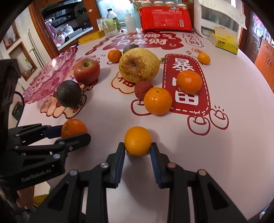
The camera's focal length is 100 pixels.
Q: How wide should I open the fingers to get around the small orange @ (137, 140)? Answer in a sentence.
A: I'd put it at 3.0 cm.
